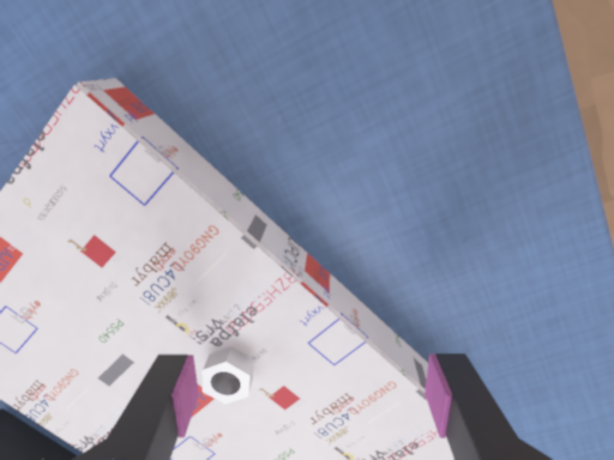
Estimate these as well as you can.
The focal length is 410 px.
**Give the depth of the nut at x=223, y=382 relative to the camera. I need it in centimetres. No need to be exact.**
Around 15 centimetres.

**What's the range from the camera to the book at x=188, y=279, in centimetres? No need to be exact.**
Somewhere near 14 centimetres.

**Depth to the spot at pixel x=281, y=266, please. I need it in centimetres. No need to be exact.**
Estimated at 13 centimetres.

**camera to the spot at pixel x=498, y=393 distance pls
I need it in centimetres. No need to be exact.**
Estimated at 17 centimetres.

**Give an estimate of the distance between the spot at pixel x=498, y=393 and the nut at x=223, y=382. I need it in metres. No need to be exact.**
The distance is about 0.11 metres.

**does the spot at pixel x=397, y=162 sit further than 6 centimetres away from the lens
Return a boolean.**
true

